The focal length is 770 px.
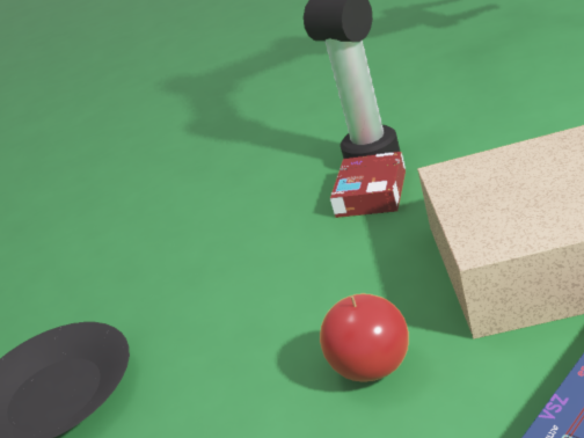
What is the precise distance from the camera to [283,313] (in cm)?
77.7

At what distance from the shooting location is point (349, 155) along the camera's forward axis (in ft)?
3.164

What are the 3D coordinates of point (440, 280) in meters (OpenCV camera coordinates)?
(0.143, 0.059, 0.756)

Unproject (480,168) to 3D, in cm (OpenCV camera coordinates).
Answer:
(18.2, -4.9, 76.4)

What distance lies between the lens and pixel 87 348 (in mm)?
799

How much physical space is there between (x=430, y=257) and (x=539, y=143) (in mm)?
154

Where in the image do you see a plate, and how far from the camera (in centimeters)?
(45, 386), 77.2 centimeters

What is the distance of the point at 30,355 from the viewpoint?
80.8cm

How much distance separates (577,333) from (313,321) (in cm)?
23.6

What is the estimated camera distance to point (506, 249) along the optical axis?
64.7 cm

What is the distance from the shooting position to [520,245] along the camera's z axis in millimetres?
647

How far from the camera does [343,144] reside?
0.976 m

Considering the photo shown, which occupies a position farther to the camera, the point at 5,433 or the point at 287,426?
the point at 5,433

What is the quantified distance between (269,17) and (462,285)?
1132mm

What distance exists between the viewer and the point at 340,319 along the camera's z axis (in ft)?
2.105

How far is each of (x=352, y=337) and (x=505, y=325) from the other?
0.455 ft
